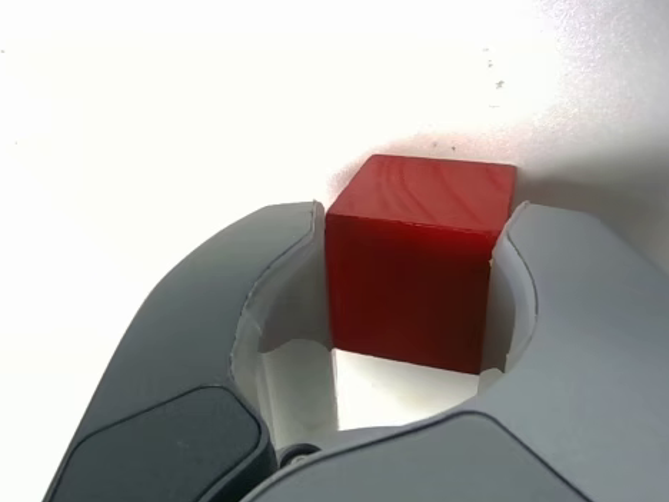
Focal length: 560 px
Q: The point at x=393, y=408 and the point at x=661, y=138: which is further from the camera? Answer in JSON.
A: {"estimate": "point at x=393, y=408"}
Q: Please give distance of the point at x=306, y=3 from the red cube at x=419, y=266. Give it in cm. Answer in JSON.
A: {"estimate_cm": 7.7}
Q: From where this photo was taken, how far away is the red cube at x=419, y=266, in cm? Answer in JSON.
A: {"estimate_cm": 11.9}
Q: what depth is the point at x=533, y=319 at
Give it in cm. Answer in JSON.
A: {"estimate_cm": 7.8}
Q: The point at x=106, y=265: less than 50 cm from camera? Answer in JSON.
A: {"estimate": true}
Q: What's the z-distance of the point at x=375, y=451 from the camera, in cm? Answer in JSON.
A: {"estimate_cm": 6.1}
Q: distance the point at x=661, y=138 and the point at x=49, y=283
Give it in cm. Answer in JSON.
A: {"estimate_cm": 23.1}
